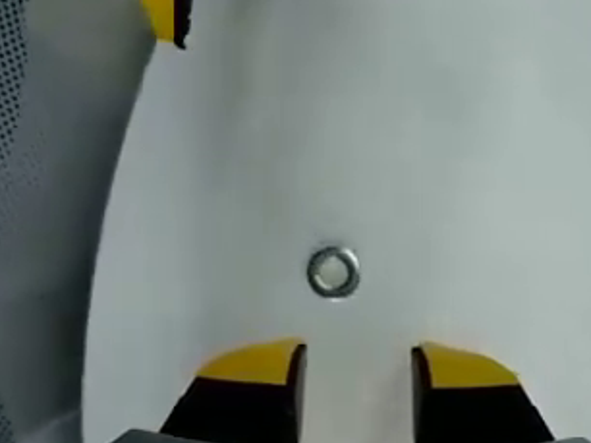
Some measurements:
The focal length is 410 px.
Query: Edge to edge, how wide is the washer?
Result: 2.0 cm.
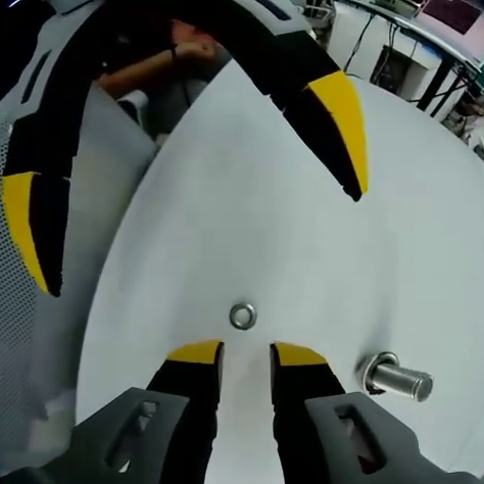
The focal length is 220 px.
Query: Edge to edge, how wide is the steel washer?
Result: 2.0 cm.
